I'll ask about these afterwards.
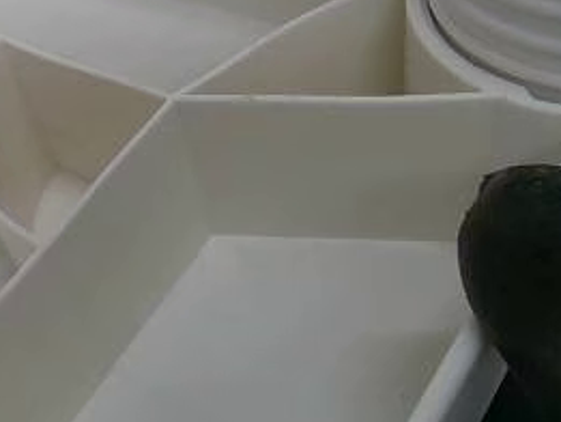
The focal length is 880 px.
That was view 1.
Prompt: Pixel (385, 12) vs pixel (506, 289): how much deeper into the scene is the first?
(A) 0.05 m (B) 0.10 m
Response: A

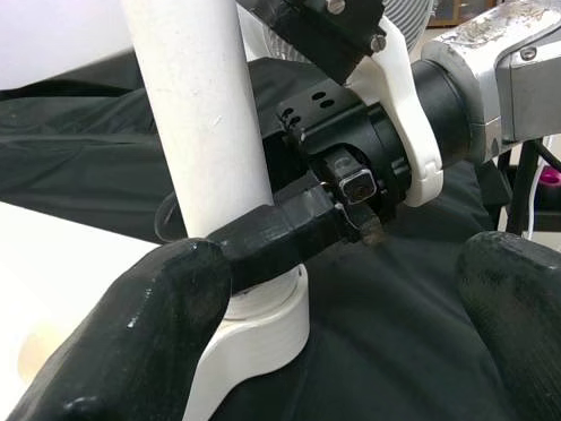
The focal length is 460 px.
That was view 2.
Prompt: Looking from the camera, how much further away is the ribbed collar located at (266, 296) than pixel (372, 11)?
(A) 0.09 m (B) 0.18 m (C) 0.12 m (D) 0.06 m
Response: D

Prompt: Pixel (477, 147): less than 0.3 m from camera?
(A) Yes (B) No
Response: A

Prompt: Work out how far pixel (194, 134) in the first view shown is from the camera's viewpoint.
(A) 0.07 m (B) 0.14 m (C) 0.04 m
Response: B

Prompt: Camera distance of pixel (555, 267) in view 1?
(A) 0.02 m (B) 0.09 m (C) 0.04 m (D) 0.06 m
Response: B

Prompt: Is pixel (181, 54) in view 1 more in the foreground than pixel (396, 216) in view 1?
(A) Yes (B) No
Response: B

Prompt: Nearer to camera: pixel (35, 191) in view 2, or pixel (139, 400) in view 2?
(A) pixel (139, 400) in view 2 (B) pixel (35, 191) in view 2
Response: A

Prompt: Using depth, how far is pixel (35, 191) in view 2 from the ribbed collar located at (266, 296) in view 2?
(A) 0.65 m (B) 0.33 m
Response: B

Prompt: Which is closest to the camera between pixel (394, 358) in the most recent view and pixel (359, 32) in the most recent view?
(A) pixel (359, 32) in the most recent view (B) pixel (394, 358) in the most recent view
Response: A

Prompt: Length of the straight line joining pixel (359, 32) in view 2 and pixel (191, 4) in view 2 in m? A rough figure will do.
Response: 0.06 m.

